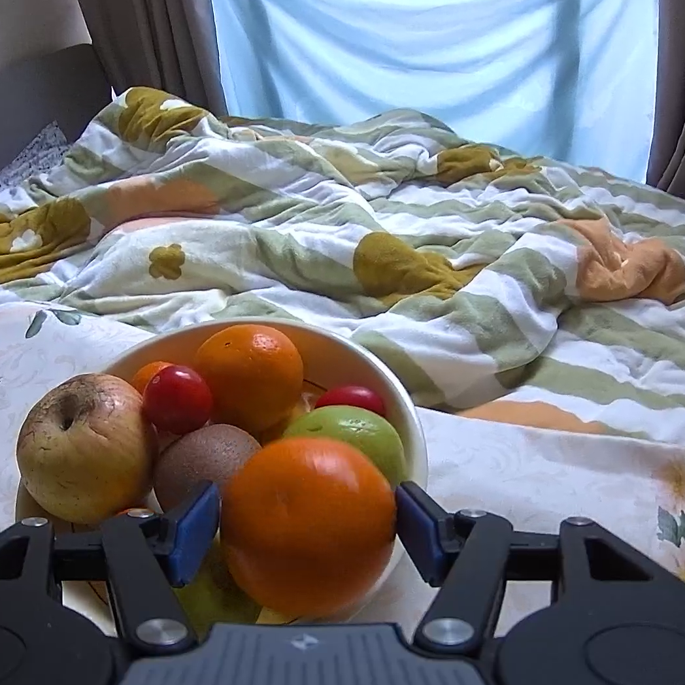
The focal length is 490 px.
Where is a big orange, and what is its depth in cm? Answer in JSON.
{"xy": [250, 367], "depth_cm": 23.1}
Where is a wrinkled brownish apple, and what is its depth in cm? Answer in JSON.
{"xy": [87, 446], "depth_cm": 18.9}
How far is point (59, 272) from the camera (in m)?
0.856
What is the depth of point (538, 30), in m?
0.912
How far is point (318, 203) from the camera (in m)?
0.807
